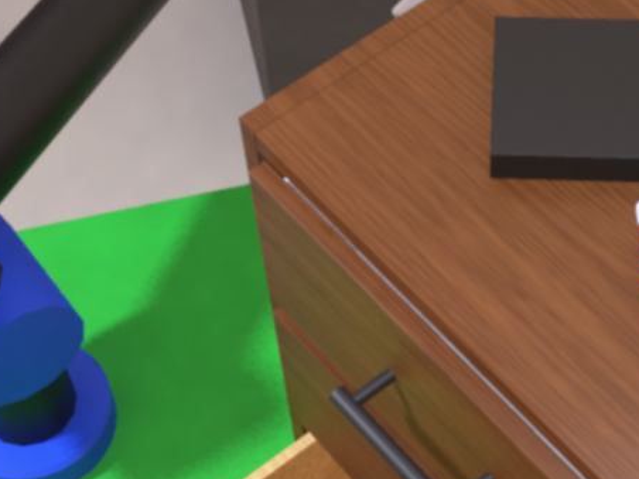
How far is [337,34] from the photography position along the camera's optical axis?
2215 mm

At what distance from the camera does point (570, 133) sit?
88.8cm

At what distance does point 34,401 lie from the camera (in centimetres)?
125.4

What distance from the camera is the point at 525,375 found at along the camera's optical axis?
2.735ft

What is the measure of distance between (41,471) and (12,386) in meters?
0.115

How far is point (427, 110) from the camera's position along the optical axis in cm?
93.2

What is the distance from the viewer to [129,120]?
250.6 cm

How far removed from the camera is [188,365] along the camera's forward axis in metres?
1.370

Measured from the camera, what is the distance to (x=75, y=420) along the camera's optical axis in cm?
130.8

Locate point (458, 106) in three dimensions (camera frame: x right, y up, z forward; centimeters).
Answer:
(7.6, 7.3, 93.2)

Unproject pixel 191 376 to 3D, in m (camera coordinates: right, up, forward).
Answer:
(-0.101, -0.109, 1.364)

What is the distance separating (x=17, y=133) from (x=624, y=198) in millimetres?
452

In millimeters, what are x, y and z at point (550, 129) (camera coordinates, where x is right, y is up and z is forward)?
(121, 58, 891)

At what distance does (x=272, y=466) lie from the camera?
1.181 meters
